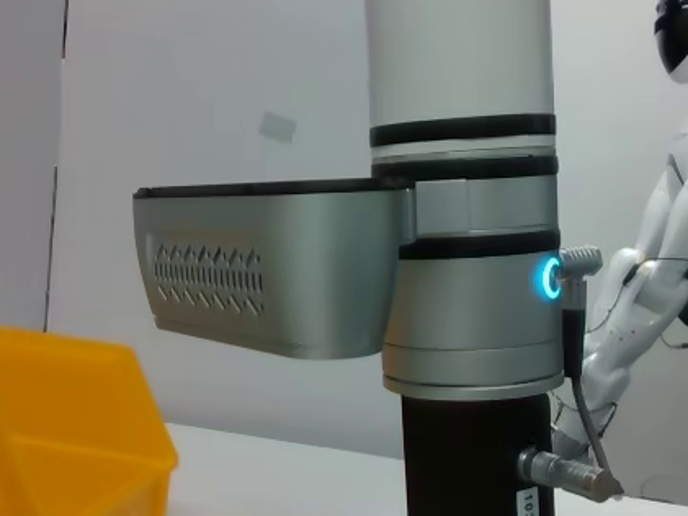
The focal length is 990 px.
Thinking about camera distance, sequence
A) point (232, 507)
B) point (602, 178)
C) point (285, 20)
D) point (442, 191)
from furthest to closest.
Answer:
1. point (602, 178)
2. point (285, 20)
3. point (232, 507)
4. point (442, 191)

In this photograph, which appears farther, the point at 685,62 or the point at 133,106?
the point at 685,62

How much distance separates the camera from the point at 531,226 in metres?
0.331

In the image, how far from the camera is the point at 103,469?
0.555m

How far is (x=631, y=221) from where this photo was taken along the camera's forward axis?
2419 millimetres

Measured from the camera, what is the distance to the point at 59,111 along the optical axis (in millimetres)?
885

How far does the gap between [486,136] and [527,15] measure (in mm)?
43

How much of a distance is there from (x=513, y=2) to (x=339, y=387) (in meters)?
0.574

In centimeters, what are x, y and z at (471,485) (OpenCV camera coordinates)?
(4.3, 7.7, 33.6)

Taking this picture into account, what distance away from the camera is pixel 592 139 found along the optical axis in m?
2.416

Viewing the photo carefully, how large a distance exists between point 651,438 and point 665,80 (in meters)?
0.853

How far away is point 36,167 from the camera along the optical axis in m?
0.860

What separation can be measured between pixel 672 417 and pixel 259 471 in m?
1.880

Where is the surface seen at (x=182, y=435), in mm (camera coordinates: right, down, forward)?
(-137, 150, 836)

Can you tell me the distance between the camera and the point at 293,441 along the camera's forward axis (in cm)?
87.2

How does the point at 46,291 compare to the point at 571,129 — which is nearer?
the point at 46,291

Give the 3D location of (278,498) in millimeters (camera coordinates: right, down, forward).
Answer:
(-46, 169, 696)

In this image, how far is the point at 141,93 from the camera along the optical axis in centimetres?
87.4

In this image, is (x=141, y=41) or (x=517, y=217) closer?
(x=517, y=217)

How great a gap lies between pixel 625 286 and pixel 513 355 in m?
1.687

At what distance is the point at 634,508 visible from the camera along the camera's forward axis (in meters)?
0.758

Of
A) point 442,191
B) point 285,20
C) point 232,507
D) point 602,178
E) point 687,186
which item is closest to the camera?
point 442,191

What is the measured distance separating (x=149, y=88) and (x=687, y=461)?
1.937 metres
